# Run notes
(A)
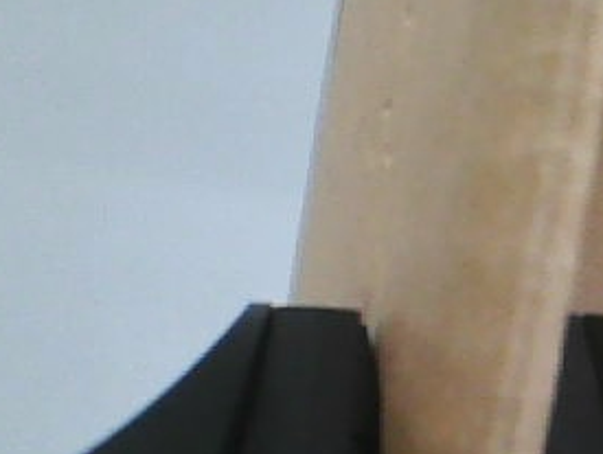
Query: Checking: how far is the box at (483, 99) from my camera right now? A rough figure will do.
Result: It's 8 cm away.
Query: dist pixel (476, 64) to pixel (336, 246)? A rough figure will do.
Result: Best guess: 8 cm.
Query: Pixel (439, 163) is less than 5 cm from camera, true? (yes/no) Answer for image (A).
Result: no
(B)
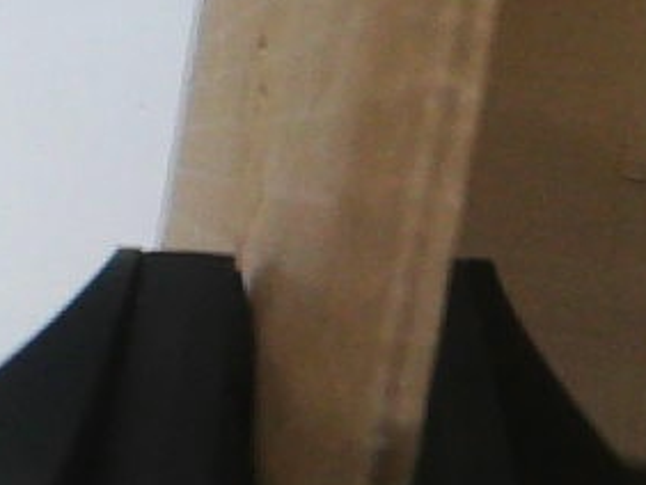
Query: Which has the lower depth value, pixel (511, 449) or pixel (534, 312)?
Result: Pixel (511, 449), I think.
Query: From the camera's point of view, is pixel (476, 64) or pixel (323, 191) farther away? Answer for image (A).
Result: Pixel (323, 191).
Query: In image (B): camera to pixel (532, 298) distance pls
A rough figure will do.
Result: The camera is 37 cm from pixel (532, 298).
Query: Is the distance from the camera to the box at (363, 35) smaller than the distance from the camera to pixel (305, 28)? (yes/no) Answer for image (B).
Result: yes
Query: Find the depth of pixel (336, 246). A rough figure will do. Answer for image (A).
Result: 17 cm or so.
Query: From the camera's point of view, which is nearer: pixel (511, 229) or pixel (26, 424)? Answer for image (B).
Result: Pixel (26, 424), I think.
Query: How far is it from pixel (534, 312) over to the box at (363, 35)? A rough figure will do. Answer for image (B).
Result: The distance is about 29 cm.
